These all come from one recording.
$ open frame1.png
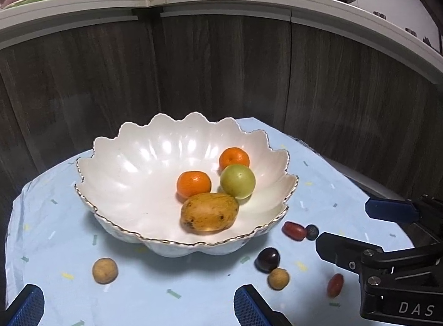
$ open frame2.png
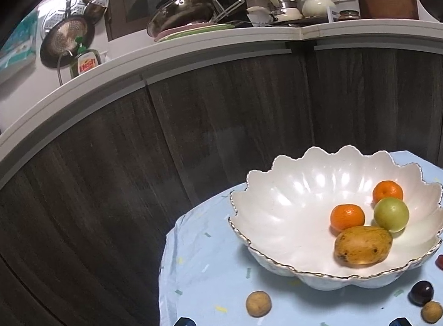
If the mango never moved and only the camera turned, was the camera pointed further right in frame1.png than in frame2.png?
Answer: yes
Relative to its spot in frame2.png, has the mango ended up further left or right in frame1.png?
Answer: left
